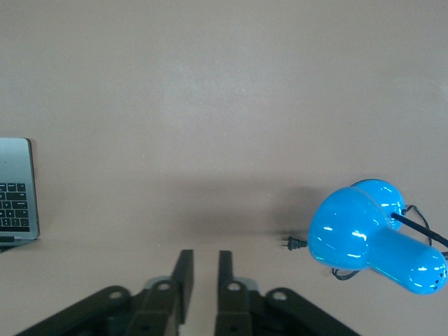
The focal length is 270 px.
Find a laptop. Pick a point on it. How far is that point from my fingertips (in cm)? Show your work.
Where the fingertips would meet: at (207, 267), depth ≈ 16.4 cm
Laptop: at (19, 223), depth ≈ 55.5 cm
Forward = object depth − fingertip depth = 55.5 − 16.4 = 39.1 cm
Right of the fingertips ≈ -41.7 cm
Down from the fingertips ≈ 5.3 cm
Total distance = √(forward² + right² + down²) = √(39.1² + (-41.7)² + 5.3²) = 57.4 cm
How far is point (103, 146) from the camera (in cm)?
54.2
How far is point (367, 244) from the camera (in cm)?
31.5
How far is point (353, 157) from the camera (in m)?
0.547
